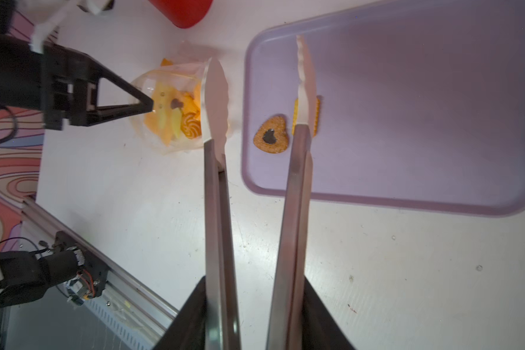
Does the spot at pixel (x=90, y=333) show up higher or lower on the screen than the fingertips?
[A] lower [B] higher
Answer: [A]
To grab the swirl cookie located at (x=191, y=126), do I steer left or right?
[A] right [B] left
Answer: [B]
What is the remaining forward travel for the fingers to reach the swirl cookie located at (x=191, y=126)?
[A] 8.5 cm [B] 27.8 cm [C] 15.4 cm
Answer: [B]
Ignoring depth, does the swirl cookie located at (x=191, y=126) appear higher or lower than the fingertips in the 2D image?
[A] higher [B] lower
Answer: [A]
